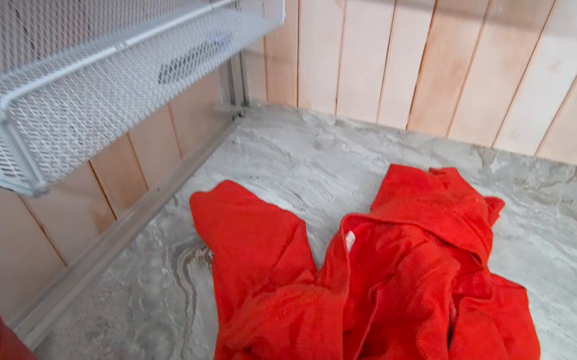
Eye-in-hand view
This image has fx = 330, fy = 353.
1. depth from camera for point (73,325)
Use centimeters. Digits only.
27.6
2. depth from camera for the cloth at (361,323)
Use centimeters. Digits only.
22.5
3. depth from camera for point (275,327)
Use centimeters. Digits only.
18.8
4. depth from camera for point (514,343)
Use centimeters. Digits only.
20.6
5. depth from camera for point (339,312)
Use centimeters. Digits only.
18.9
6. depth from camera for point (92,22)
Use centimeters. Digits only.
34.3
